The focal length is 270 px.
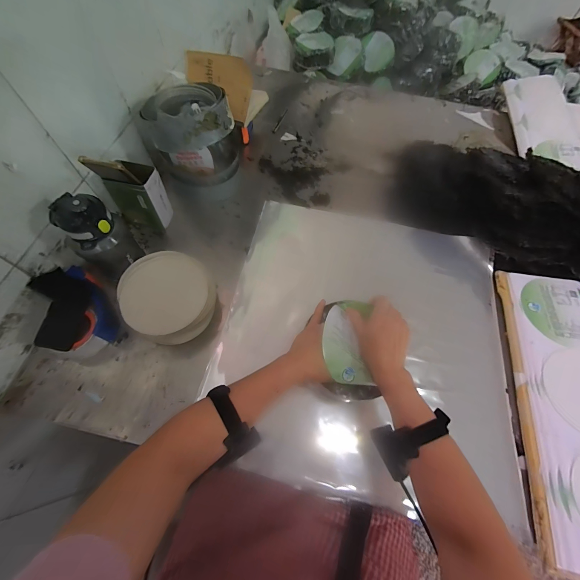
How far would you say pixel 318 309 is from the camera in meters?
0.486

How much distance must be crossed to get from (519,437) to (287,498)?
41.4 cm

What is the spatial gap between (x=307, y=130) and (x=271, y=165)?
19.3 centimetres

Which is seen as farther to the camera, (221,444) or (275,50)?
(275,50)

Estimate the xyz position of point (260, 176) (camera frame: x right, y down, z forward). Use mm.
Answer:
(-79, -308, 735)

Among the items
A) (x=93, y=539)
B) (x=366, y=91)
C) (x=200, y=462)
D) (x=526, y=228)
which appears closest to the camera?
(x=93, y=539)

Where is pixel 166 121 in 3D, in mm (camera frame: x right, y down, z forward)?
(-243, -332, 532)

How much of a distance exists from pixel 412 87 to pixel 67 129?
1335mm

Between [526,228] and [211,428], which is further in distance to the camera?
[526,228]

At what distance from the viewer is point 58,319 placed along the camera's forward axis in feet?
1.487

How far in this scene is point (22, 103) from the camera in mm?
401

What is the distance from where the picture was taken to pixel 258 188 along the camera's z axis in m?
0.714

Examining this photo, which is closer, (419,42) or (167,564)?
(167,564)

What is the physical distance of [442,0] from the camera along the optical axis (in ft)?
4.737

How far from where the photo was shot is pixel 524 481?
0.442m

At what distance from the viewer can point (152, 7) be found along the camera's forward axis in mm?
589

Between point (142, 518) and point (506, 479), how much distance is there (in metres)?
0.538

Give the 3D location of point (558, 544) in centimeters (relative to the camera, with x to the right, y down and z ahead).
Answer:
(38.6, 36.7, 38.9)

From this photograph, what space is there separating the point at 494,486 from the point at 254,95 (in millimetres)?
967

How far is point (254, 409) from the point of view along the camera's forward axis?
1.222 ft

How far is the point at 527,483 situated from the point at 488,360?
0.642ft

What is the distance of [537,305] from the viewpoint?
21.69 inches

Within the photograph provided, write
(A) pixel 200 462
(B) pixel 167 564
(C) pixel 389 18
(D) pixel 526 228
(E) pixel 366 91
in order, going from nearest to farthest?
(A) pixel 200 462 → (B) pixel 167 564 → (D) pixel 526 228 → (E) pixel 366 91 → (C) pixel 389 18
